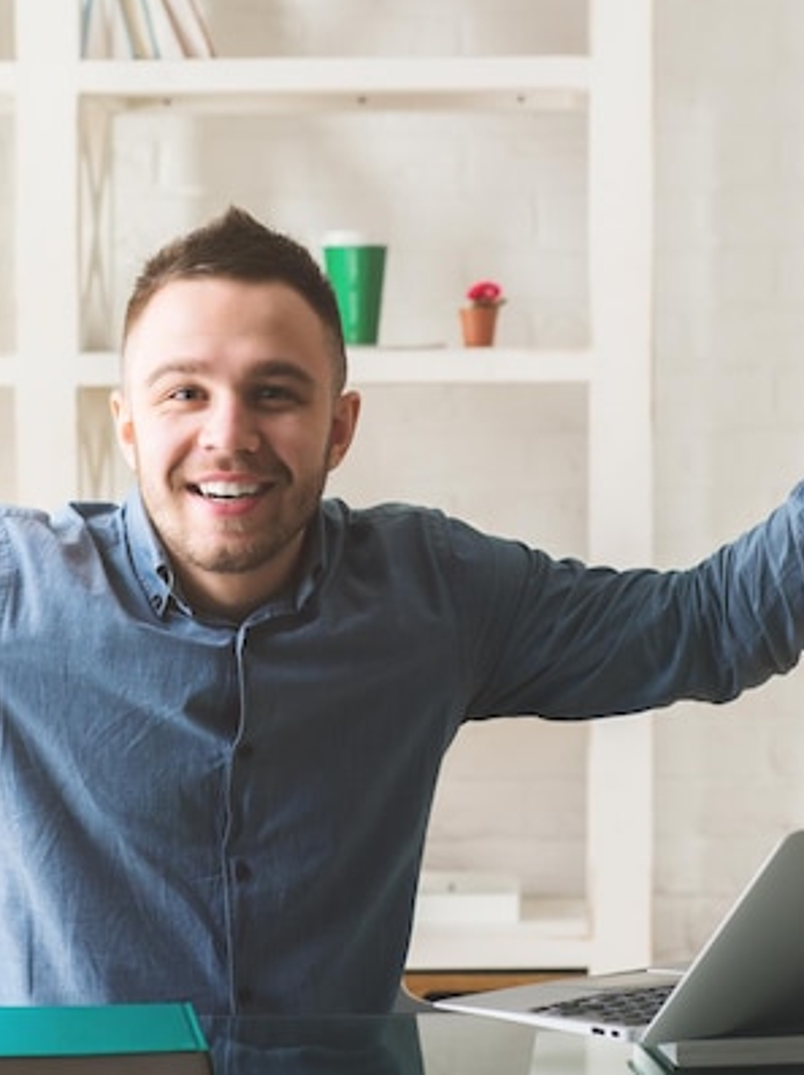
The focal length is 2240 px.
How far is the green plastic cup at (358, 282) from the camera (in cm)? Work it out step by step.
Opposite edges: (353, 233), (353, 347)
Physical size ~ 14.7 cm
Size in the image = 347 - 233 = 114 px
Distance = focal length * physical size / size in the image = 2240 * 14.7 / 114 = 288.8 cm
